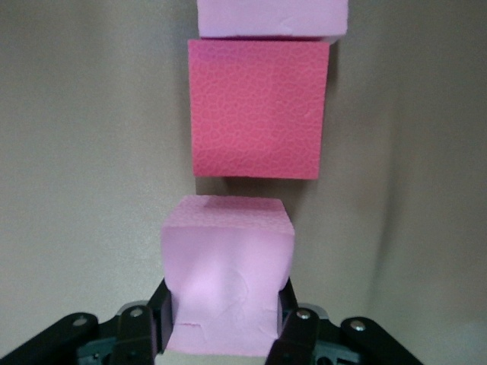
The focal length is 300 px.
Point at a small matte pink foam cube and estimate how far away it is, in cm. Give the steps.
Pixel: (229, 245)
Edge pixels: (165, 273), (288, 277)
Apparent size = √((288 − 165)² + (277 − 273)²) = 123 px
Actual size ≈ 5.5 cm
Distance = focal length × actual size / apparent size = 300 × 5.5 / 123 = 13.4 cm
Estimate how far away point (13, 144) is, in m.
0.185
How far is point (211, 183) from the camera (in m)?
0.198
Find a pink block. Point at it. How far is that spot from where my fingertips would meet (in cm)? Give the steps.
Where the fingertips would meet: at (227, 297), depth ≈ 16.4 cm
Pink block: at (257, 90), depth ≈ 12.7 cm
Ahead = object depth − fingertip depth = 12.7 − 16.4 = -3.7 cm
Right of the fingertips ≈ 1.5 cm
Down from the fingertips ≈ -10.3 cm
Distance = √(ahead² + right² + down²) = √((-3.7)² + 1.5² + (-10.3)²) = 11.0 cm
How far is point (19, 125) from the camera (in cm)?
18.2
